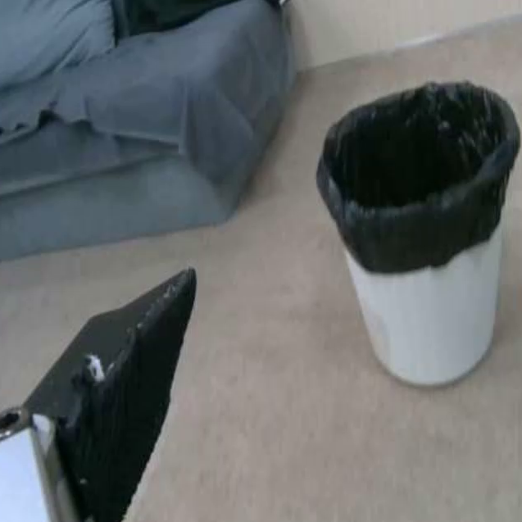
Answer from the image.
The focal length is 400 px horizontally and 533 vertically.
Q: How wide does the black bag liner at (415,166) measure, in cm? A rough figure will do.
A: 21 centimeters
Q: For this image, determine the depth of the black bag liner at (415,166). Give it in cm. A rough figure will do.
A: 61 centimeters
